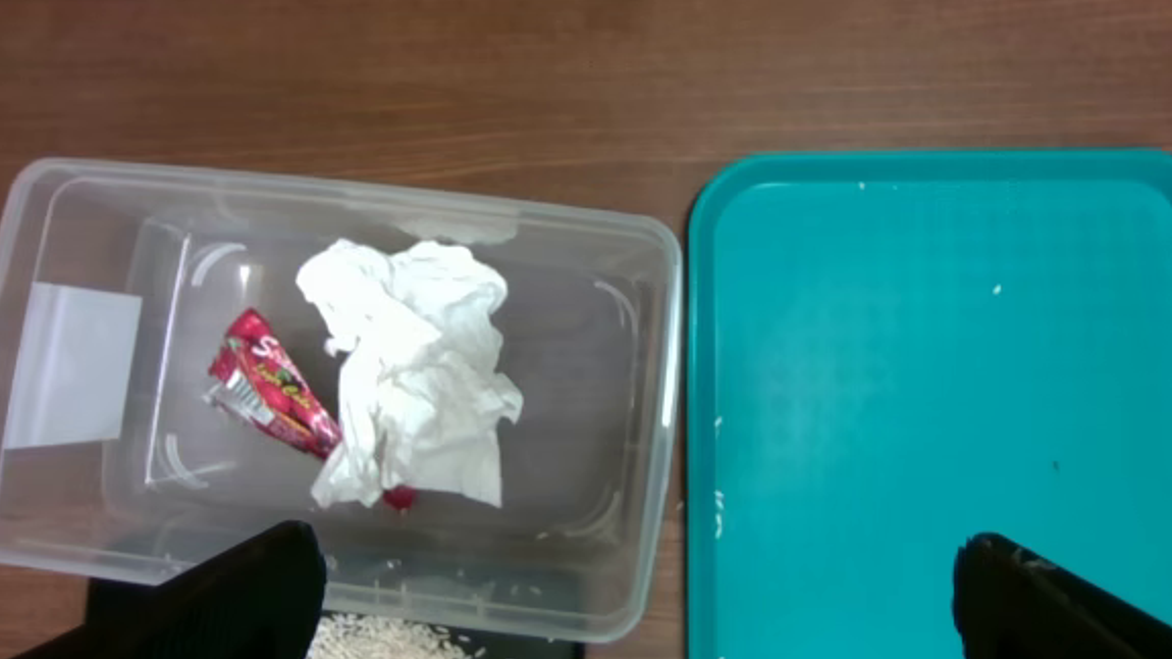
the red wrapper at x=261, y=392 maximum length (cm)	7.2
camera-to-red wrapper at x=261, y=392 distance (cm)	35.3
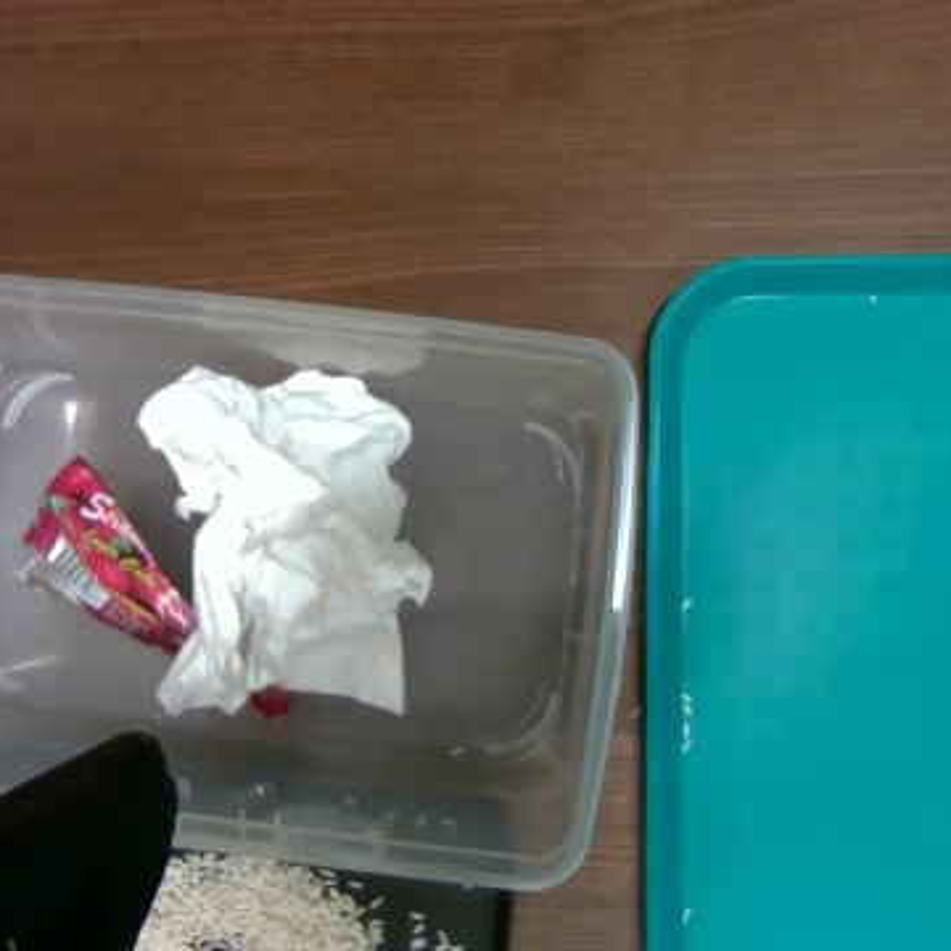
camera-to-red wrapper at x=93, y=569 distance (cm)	35.3
